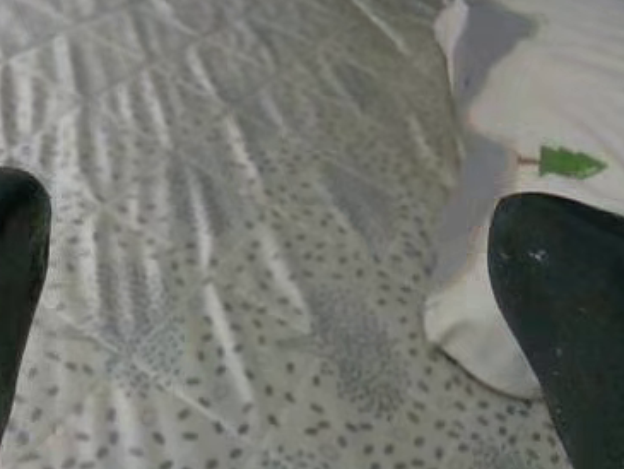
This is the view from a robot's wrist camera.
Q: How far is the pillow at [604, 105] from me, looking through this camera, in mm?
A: Somewhere near 573 mm.
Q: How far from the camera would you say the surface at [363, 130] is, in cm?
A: Somewhere near 71.6 cm.
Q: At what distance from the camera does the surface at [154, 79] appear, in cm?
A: Estimated at 67.1 cm.
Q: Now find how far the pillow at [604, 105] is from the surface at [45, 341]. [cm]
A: Close to 45.7 cm.
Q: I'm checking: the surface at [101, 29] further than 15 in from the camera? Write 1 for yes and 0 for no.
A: 1
